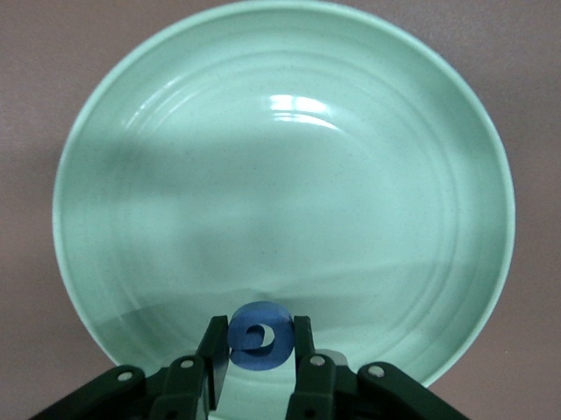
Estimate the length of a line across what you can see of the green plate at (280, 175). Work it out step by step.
Actual span ≈ 18.7 cm
Edge pixels: (56, 178), (513, 200)
Span in the image = √((513 - 56)² + (200 - 178)²) = 458 px
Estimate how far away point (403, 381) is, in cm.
10.3
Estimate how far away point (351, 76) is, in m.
0.14
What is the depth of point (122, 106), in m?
0.14
